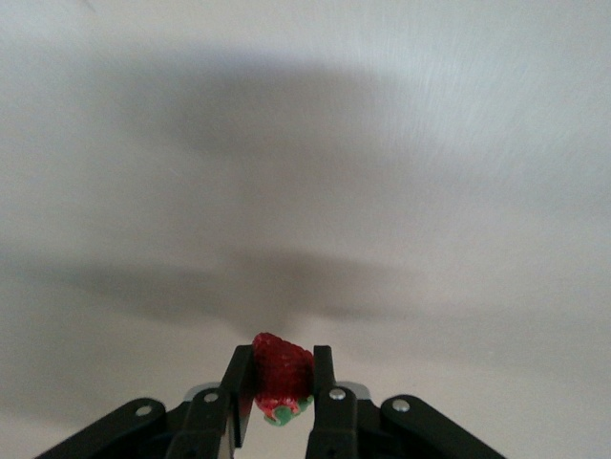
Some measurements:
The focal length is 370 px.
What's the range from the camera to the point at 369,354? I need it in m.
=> 0.217
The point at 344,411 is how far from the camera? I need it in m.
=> 0.108
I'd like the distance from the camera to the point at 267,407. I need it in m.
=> 0.148
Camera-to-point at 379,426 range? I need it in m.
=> 0.108
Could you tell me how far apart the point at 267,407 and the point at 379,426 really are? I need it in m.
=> 0.057
